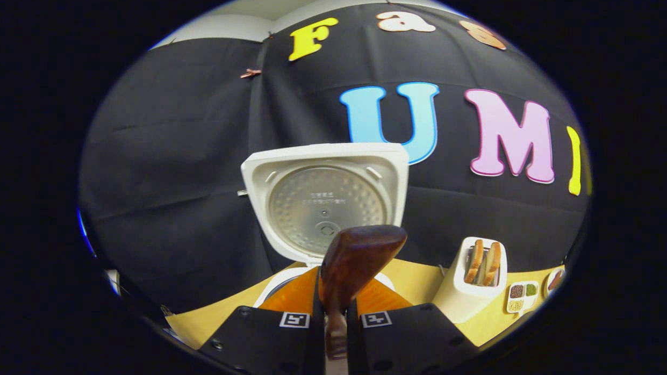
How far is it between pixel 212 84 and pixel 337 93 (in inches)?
28.76

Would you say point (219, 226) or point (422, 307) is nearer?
point (422, 307)

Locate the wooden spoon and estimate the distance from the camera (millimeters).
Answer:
(359, 256), 64 millimeters

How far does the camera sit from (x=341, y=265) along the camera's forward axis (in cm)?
6.7

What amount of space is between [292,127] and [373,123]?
0.34 meters

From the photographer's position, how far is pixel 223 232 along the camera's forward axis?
783 millimetres

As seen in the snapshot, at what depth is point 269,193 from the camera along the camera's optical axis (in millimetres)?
253

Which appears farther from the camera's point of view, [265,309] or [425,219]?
[425,219]

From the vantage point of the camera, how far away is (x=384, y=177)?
224 millimetres

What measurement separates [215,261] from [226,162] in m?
0.64

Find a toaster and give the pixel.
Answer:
[472, 286]

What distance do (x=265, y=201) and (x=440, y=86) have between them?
59.5cm

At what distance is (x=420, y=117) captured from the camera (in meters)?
0.43

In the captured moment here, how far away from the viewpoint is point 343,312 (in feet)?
0.25

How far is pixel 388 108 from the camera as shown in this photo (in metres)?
0.48

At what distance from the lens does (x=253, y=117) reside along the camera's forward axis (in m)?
0.73

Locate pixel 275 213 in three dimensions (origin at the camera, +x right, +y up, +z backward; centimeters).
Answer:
(-9.8, -4.9, -27.6)

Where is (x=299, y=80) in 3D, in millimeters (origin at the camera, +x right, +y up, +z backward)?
(-151, 543, -617)

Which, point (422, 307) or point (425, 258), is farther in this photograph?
point (425, 258)
